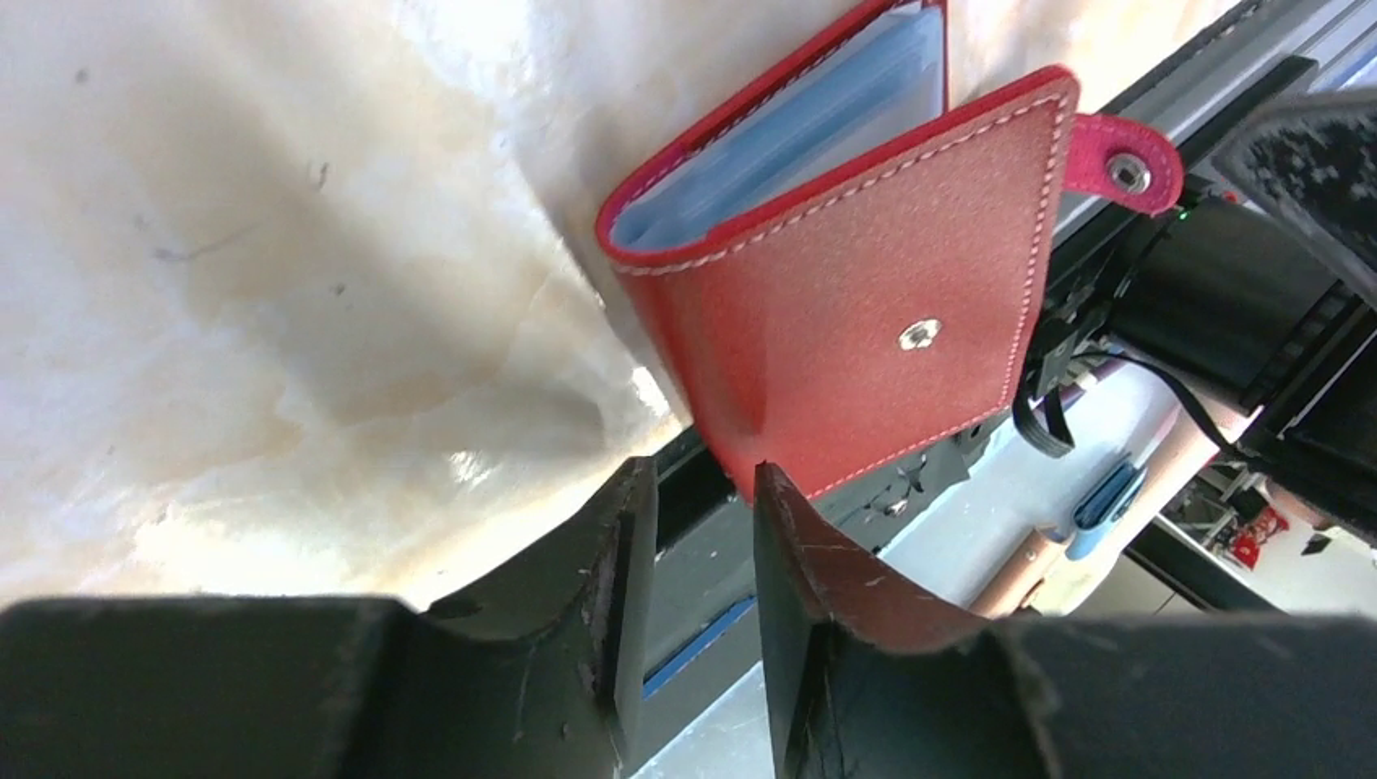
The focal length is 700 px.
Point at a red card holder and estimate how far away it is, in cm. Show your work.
Location: (838, 317)
Endpoints: (680, 389), (1076, 102)
Span in pixels = √((1076 − 680)² + (389 − 102)²) = 489 px
Real span ≈ 8.0 cm
Depth = focal length × real span / span in pixels = 700 × 8.0 / 489 = 11.5 cm
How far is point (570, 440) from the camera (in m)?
0.142
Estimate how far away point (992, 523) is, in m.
0.411
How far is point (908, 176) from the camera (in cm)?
10.5
